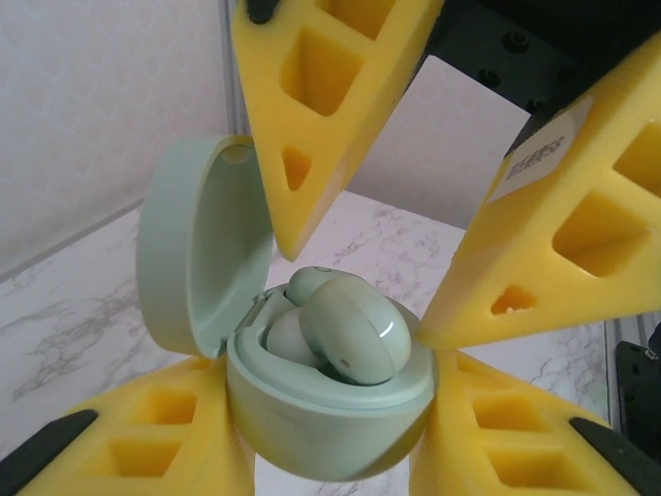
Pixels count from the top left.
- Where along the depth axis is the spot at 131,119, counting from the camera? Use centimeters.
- 63.9 cm.
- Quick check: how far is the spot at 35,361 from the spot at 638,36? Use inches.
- 20.9 in.
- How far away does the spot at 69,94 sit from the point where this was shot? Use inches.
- 21.1 in.
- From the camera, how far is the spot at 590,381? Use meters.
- 0.458 m.
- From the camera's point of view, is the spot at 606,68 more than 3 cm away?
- Yes.
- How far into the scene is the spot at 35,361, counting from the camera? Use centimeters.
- 42.2 cm.
